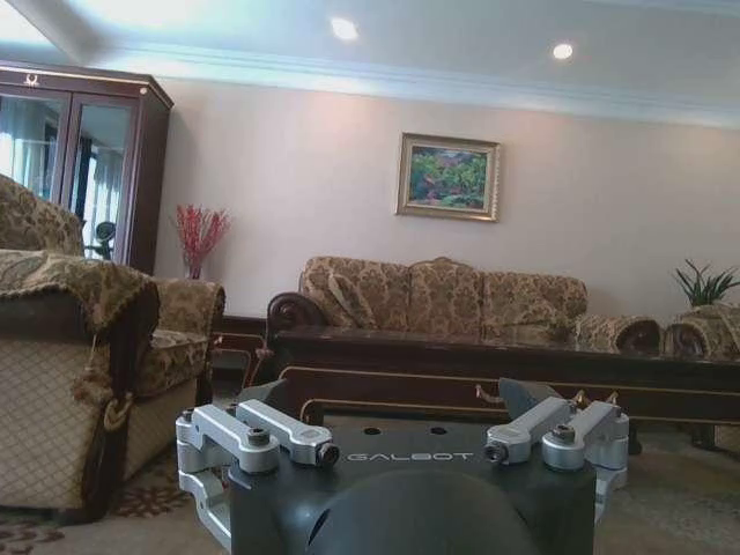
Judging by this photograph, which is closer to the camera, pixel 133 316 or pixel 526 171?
pixel 133 316

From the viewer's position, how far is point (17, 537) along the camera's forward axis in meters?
1.067

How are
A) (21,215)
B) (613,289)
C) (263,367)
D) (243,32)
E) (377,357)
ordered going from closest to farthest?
(377,357), (21,215), (263,367), (243,32), (613,289)

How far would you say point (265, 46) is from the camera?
3.434 meters

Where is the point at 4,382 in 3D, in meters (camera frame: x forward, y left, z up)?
(1.096, 0.897, -0.236)

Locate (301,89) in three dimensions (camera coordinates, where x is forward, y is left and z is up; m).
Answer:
(3.593, 0.572, 1.545)

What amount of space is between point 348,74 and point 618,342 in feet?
9.050

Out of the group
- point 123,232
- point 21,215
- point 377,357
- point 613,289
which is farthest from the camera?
point 613,289

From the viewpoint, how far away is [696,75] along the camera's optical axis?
3440 millimetres

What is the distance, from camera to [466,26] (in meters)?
3.052

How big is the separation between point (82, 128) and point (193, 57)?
1.034m

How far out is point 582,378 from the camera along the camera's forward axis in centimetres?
143.0

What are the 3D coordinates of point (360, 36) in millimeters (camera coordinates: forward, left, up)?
(3246, 96, 1780)

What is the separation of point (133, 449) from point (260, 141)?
271.6 centimetres

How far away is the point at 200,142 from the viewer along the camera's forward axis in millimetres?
3510

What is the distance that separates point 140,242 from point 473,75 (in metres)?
2.846

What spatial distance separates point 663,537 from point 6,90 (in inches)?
166.08

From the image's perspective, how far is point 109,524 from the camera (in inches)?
45.82

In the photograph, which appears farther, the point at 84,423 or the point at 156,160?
the point at 156,160

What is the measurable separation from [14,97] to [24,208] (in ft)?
6.615

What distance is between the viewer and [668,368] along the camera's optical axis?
1439 millimetres

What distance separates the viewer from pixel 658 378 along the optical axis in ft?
4.733
